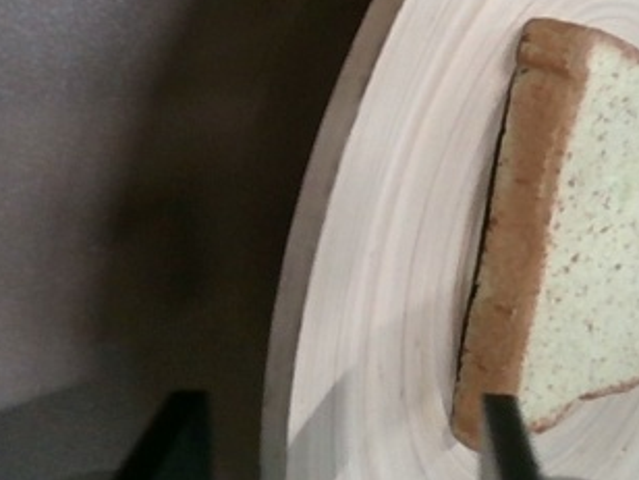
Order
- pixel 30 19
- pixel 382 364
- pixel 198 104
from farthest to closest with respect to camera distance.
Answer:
pixel 382 364
pixel 198 104
pixel 30 19

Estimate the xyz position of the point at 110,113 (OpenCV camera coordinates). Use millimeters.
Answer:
(-37, -23, 146)

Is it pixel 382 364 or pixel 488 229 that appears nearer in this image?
pixel 382 364

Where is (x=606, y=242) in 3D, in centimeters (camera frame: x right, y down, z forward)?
(8.3, 0.1, 22.6)

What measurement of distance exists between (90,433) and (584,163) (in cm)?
13.3

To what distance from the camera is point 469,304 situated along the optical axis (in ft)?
0.692

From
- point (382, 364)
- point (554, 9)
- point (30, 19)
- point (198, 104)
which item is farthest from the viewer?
point (554, 9)

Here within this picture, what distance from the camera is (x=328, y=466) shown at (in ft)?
0.549

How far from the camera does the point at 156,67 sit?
0.149 meters

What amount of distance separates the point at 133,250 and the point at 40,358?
0.025 metres

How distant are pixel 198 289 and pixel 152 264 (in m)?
0.013

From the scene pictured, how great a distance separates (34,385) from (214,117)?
5.9cm

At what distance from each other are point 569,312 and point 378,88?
0.365 ft

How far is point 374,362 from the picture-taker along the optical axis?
177mm

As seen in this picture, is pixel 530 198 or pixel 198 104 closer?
pixel 198 104

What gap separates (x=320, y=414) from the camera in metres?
0.158

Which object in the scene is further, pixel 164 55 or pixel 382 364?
pixel 382 364

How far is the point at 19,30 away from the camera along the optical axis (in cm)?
13.1

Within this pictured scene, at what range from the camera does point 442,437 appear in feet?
0.712

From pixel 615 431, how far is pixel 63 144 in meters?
0.239

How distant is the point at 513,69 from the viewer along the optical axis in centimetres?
19.9

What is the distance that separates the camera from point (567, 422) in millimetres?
274

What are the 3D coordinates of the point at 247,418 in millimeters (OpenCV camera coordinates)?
(-16, 40, 190)
